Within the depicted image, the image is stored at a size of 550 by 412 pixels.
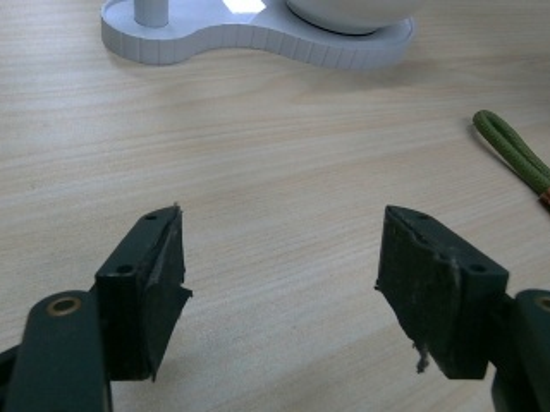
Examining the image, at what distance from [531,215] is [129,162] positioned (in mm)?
208

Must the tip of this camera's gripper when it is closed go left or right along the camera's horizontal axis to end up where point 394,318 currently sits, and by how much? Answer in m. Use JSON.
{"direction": "right", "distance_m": 0.042}

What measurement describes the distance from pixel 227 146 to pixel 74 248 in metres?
0.084

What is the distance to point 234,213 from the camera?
15.7cm

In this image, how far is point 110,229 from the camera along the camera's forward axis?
13.6cm

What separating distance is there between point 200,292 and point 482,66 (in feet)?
1.043

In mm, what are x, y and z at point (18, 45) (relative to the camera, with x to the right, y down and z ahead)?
(-139, -87, 192)

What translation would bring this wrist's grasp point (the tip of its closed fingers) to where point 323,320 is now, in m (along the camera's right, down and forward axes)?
(0.015, 0.034, 0.022)

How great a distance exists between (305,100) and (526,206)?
136 mm

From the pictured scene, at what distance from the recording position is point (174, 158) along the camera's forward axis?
168 millimetres

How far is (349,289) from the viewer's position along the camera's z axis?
14.7 centimetres

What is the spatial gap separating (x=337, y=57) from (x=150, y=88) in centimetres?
13.0

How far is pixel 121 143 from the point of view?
0.544ft

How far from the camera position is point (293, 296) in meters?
0.139

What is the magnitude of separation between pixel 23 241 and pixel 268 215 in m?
0.093

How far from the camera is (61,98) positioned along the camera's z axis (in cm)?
17.4

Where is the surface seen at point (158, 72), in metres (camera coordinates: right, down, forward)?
(-0.066, -0.075, 0.207)

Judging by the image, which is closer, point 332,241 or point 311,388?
point 311,388

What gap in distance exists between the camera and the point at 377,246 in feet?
0.542

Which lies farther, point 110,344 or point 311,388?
point 311,388

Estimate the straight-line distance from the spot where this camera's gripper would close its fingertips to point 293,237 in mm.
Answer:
43

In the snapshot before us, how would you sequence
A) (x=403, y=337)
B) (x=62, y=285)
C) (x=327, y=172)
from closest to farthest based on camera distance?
(x=62, y=285) < (x=403, y=337) < (x=327, y=172)

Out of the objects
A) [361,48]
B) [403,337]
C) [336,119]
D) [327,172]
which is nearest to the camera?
[403,337]

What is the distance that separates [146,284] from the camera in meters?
0.070

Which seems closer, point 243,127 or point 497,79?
point 243,127

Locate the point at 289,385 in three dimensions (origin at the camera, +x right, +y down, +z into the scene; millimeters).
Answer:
(4, 57, 118)

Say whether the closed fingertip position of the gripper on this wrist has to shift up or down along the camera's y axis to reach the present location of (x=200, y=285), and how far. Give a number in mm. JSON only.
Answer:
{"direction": "down", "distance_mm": 21}
